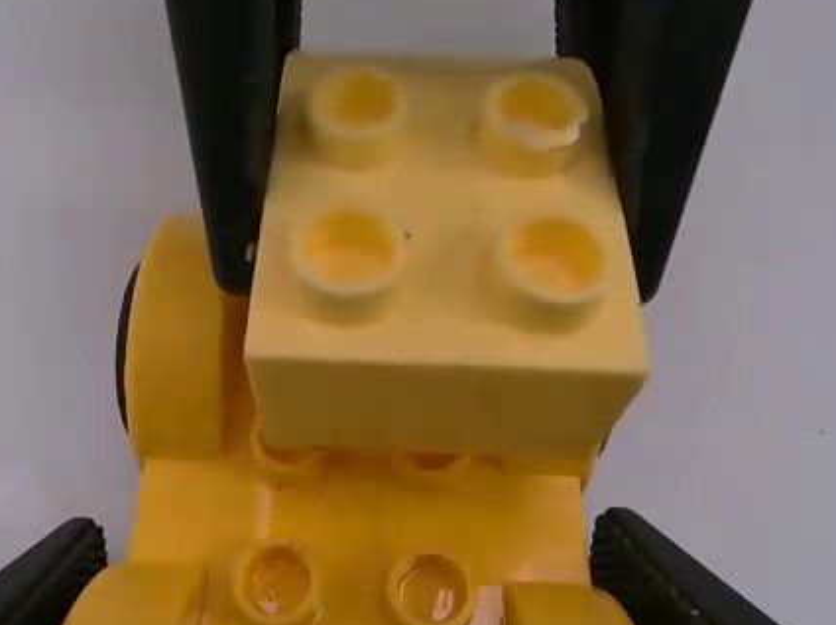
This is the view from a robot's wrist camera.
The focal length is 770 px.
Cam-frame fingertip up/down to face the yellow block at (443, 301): up
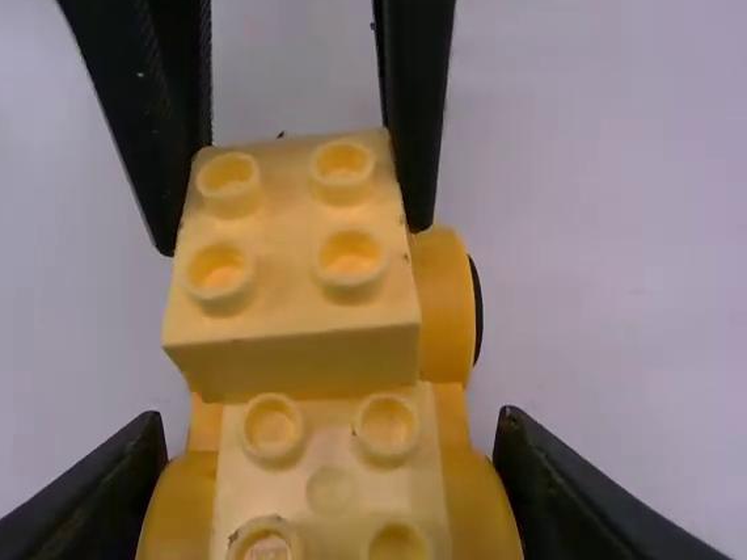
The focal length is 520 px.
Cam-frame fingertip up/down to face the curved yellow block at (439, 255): up
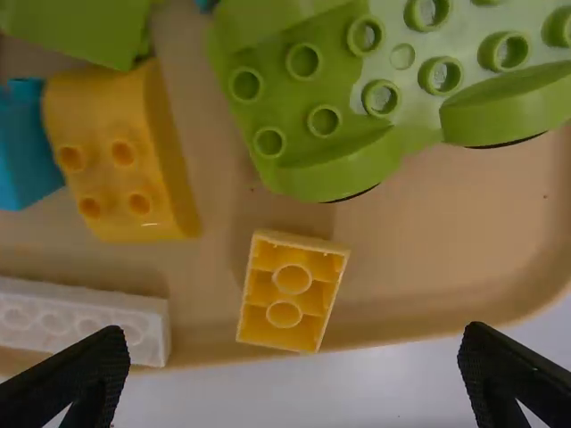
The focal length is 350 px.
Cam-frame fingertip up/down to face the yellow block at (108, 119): up
